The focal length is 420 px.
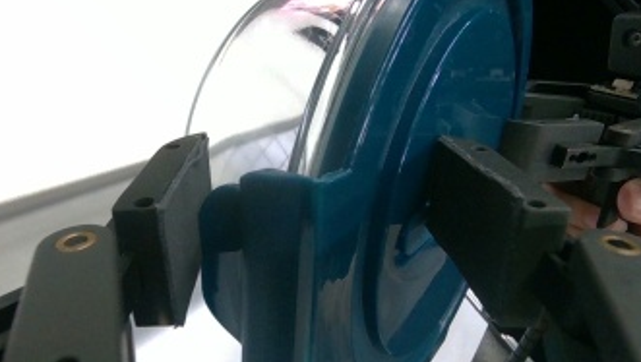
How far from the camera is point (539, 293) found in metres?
0.082

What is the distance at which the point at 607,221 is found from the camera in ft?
0.696

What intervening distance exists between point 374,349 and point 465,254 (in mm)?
45

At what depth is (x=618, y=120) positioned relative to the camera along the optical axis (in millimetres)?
211

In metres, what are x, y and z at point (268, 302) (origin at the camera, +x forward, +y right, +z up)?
(0.089, -0.011, -0.026)

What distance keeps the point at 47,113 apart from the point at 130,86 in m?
0.093

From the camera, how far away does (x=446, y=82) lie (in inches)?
4.45

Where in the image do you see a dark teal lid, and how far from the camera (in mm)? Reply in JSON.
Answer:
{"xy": [425, 138], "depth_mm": 108}

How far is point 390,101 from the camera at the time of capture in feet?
0.293

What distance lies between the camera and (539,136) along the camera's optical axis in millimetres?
162

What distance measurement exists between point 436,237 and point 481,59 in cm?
6.4

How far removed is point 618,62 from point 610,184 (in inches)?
3.00

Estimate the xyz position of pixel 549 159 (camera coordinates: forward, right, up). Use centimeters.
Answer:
(17.0, 8.9, 0.8)

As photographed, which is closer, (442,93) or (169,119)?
(442,93)

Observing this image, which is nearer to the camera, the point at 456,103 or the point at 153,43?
the point at 456,103

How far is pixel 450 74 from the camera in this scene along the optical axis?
0.374 ft

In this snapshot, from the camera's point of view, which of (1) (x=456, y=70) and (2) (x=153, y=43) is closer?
(1) (x=456, y=70)

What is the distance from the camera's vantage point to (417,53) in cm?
9.4
